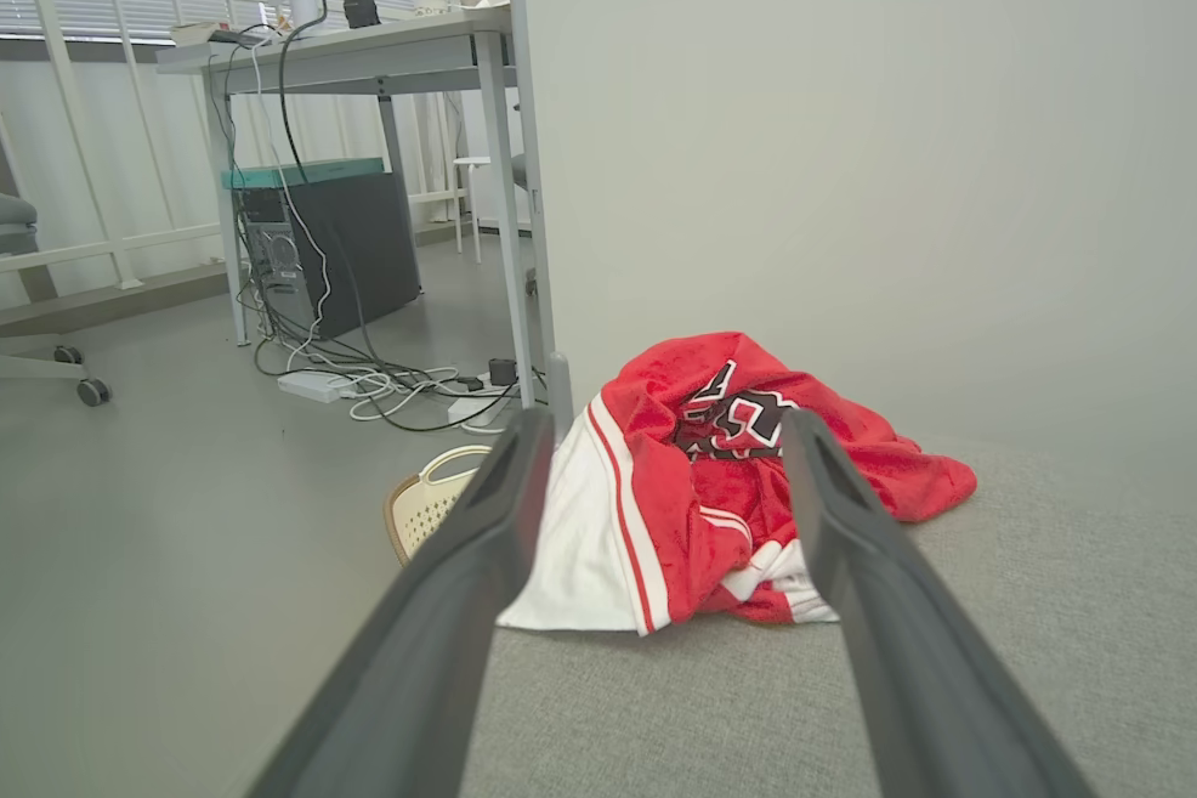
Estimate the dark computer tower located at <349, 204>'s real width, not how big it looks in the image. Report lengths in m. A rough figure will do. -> It measures about 0.49 m.
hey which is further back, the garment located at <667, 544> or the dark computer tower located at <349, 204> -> That would be the dark computer tower.
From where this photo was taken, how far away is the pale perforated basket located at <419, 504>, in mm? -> 811 mm or so.
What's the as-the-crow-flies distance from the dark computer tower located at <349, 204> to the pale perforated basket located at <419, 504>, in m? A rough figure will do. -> roughly 1.31 m
